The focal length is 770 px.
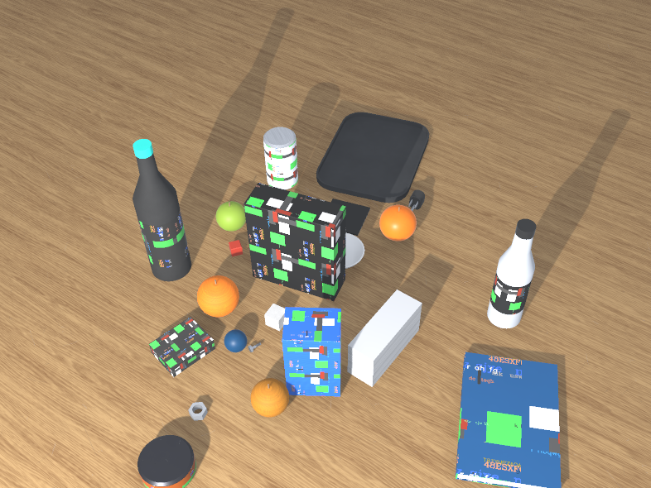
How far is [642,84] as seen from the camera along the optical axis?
1856 millimetres

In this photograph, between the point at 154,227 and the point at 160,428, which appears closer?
the point at 160,428

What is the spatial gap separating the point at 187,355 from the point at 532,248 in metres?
0.69

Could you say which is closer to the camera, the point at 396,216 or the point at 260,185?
the point at 260,185

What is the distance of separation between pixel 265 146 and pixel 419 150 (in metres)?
0.36

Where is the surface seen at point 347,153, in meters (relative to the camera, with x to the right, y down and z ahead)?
(0.048, -0.199, 1.693)

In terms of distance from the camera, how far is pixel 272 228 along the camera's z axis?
4.373 feet

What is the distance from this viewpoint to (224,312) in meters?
1.36

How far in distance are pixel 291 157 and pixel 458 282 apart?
0.42 metres

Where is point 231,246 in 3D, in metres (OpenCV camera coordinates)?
(-0.181, 0.004, 1.482)

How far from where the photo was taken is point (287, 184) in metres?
1.61

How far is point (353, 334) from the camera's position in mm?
1362

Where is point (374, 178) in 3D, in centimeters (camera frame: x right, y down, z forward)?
(10.5, -14.0, 163.7)

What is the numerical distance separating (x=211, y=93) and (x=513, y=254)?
36.21 inches

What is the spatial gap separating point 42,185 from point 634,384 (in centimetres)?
122.7

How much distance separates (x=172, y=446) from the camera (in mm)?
1179

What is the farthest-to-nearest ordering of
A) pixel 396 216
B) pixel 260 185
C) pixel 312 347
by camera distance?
pixel 396 216 → pixel 260 185 → pixel 312 347

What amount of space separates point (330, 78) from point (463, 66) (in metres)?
0.34

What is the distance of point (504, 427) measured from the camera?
1212 millimetres

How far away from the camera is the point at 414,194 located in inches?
61.16

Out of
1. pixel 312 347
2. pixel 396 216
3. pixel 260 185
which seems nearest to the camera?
pixel 312 347

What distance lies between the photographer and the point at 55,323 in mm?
1387
